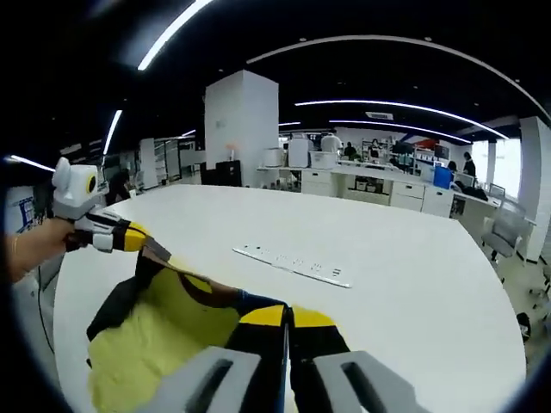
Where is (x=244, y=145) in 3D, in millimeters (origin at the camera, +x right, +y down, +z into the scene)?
(-612, -1154, 2555)

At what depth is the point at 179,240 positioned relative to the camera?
1.604ft

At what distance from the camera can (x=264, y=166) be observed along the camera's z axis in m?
2.63

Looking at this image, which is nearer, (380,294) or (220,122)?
(380,294)

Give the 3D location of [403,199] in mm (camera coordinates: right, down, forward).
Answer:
(1373, -257, 1765)

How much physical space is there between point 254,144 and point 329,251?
8.948 feet

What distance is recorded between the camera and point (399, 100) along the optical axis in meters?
3.11

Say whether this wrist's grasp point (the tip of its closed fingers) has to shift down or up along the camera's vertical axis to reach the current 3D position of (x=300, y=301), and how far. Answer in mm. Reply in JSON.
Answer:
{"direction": "down", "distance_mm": 77}

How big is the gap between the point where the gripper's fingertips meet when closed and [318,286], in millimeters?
199

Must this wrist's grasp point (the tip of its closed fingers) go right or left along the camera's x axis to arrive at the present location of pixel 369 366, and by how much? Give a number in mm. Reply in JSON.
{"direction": "right", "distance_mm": 20}

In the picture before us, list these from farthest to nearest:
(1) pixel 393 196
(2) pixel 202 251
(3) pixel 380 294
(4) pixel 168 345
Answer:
1. (1) pixel 393 196
2. (2) pixel 202 251
3. (3) pixel 380 294
4. (4) pixel 168 345

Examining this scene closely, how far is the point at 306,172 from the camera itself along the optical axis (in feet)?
7.39

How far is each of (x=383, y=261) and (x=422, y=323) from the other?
0.18 m

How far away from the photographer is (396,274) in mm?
314

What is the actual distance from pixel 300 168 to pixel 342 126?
172.15 inches

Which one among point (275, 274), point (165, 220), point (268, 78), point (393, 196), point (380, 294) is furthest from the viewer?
point (268, 78)

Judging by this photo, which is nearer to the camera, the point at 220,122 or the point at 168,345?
the point at 168,345

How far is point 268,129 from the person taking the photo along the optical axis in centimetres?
294.5

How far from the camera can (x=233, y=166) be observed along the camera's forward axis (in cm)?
253.6

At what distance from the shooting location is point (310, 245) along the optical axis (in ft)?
1.47

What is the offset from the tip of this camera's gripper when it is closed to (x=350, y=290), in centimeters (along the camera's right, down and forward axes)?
(10.7, 6.8, 16.5)

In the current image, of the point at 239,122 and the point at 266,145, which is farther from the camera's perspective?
the point at 266,145

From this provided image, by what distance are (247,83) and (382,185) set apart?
3593mm

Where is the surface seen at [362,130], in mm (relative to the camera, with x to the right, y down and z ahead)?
(2620, -3041, 5108)

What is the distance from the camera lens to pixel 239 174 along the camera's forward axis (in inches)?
103.25

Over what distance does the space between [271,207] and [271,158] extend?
1987 mm

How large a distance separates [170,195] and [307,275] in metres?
1.19
